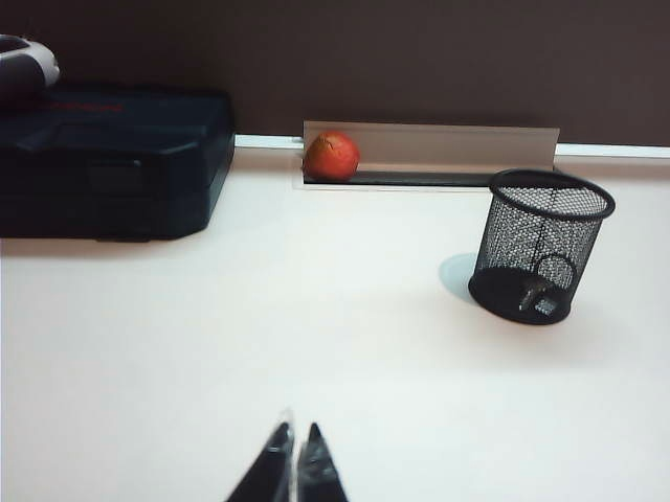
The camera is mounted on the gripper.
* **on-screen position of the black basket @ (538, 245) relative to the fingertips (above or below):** above
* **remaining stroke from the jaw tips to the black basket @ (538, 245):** 24.4 cm
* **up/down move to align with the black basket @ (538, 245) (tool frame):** down by 8.5 cm
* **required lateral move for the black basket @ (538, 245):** right
